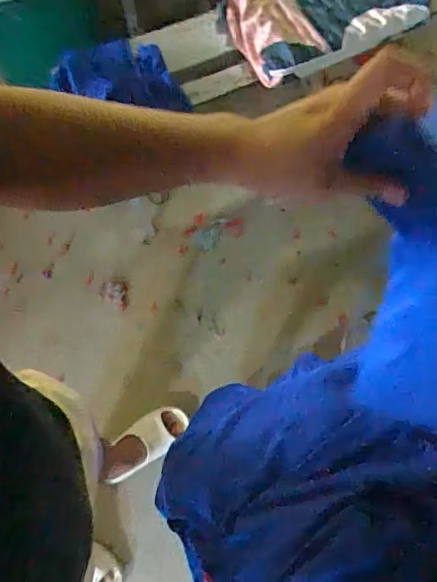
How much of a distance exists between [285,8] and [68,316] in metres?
1.027

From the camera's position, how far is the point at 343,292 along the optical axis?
142.2cm

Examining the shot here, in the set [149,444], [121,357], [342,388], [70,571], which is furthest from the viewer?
[121,357]

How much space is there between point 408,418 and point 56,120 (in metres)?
0.704

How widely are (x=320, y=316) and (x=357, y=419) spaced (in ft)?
2.087

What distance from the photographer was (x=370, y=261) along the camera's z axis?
139.8 cm

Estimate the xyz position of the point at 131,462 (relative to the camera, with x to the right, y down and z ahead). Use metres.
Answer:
(-0.229, 0.452, 1.269)

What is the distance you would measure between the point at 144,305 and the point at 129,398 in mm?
282

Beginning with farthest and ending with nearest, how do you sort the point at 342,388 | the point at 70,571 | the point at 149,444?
the point at 149,444, the point at 342,388, the point at 70,571

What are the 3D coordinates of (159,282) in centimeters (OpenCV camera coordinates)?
(-18.4, -3.0, 147.4)

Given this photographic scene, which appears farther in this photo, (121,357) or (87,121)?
(121,357)

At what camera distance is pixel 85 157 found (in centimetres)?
38.7

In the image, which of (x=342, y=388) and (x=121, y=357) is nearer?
(x=342, y=388)

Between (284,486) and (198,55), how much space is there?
0.961 m

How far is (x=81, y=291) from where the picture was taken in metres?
1.457

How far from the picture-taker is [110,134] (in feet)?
1.225

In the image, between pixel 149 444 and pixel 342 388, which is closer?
pixel 342 388

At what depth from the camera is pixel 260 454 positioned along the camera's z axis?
85.0cm

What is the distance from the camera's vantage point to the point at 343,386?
0.860 meters

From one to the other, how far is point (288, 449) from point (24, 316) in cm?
95.2

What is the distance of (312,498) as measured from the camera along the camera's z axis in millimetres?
776

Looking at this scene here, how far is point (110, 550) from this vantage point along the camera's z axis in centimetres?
130.5

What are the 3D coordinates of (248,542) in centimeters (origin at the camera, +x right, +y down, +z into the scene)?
(4.9, 39.6, 75.9)
